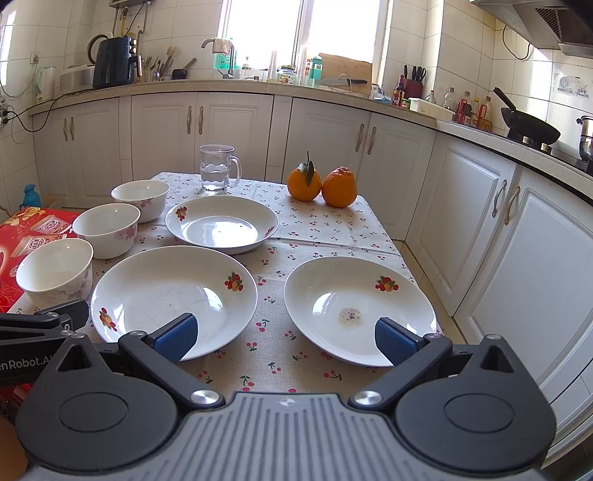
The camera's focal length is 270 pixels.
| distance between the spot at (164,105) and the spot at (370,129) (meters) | 1.019 |
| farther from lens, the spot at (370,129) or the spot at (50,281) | spot at (370,129) |
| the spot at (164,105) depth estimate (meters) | 1.124 |
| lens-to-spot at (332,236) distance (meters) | 0.496 |
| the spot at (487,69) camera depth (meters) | 1.113 |
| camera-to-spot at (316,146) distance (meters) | 1.256 |
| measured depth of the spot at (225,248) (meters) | 0.354 |
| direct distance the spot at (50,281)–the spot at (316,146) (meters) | 1.226 |
